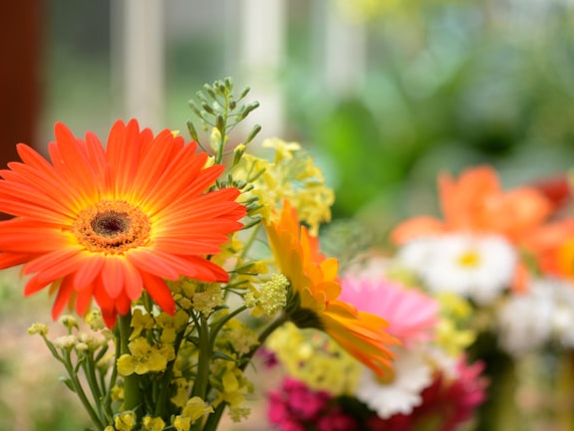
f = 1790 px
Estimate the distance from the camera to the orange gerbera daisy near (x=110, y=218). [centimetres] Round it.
Roughly 70cm.
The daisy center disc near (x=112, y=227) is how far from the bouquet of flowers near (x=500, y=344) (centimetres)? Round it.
Roughly 39cm.
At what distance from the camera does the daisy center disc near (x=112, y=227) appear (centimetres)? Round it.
Roughly 69cm.
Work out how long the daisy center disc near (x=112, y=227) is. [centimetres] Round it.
Roughly 3cm.
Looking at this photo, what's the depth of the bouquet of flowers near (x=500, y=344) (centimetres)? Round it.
Roughly 104cm.
